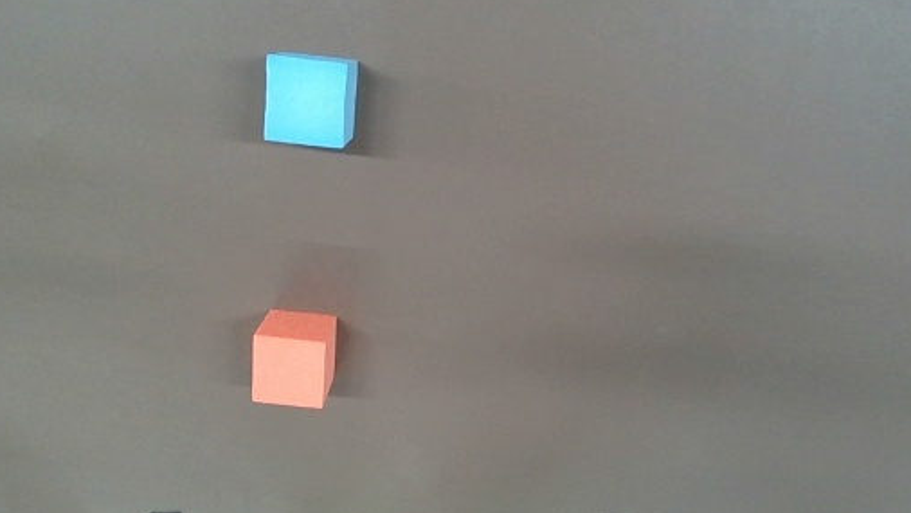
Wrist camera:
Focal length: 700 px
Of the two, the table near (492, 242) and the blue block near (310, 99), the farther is the table.
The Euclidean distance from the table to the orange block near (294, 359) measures 19.5 centimeters.
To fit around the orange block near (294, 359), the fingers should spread 6.9 centimeters.
